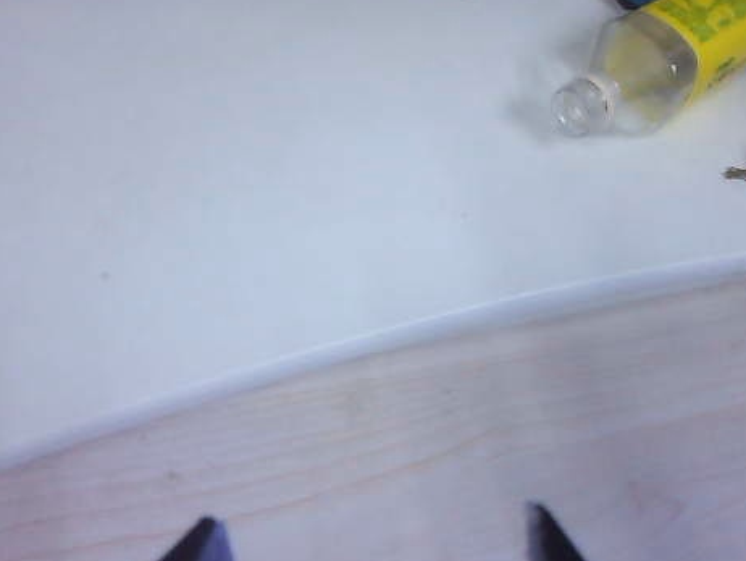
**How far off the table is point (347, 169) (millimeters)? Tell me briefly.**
Measured up from the table, point (347, 169) is at 0 mm.

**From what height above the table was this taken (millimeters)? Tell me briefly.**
The camera is 290 mm above the table.

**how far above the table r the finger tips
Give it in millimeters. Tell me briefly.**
To bring its tips level with the table, the hand must descend 191 mm.

